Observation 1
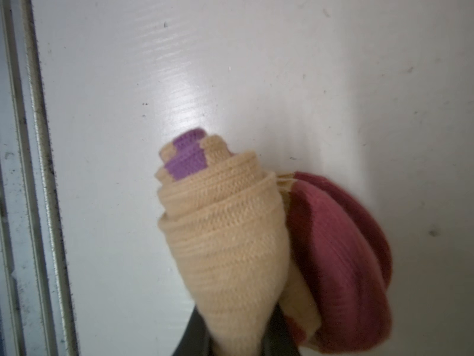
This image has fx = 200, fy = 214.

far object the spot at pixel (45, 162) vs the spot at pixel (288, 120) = The spot at pixel (45, 162)
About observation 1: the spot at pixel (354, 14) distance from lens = 4 in
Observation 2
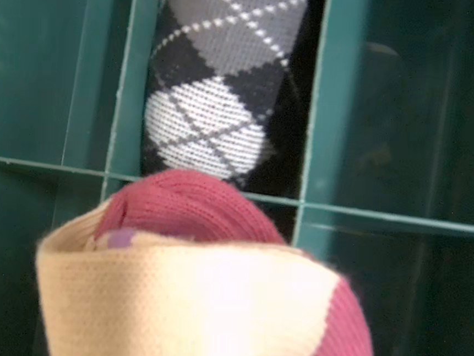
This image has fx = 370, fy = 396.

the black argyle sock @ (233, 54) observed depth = 5 in
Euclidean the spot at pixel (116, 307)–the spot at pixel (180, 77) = 3 in
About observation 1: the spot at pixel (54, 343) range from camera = 6 in
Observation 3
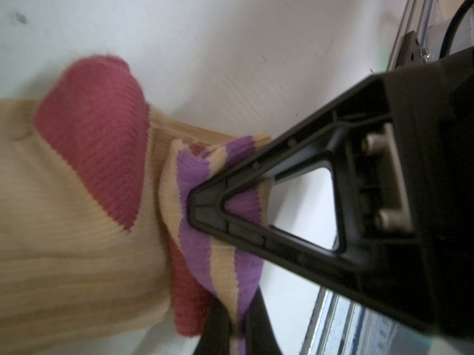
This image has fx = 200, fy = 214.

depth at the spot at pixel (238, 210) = 3 in
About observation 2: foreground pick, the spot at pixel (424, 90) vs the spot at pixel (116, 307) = The spot at pixel (116, 307)
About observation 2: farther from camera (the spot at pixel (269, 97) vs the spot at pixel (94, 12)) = The spot at pixel (94, 12)
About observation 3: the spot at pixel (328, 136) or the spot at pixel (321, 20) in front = The spot at pixel (328, 136)
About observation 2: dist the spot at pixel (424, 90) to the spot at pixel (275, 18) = 3 in
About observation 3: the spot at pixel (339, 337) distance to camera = 7 in
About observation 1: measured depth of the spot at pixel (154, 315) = 5 in
